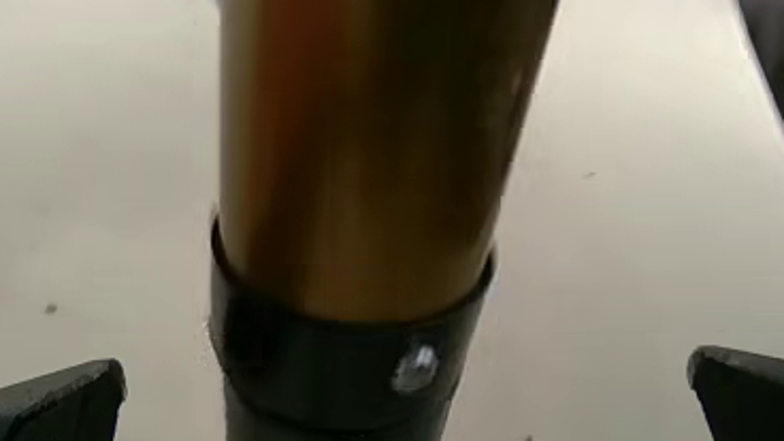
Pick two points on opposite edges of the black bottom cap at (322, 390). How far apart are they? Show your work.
Real size ≈ 2.6 cm
Edges: (224, 378), (450, 406)
Size in the image = √((450 - 224)² + (406 - 378)²) = 228 px
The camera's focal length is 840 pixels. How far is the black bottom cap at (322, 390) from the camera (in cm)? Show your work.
Distance from the camera = focal length · real size / size in the image = 840 · 2.6 / 228 = 9.6 cm
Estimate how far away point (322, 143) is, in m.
0.069
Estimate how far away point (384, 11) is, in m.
0.062
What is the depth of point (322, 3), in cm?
6.3
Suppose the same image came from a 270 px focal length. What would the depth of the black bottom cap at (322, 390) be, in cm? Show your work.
Distance from the camera = focal length · real size / size in the image = 270 · 2.6 / 228 = 3.1 cm
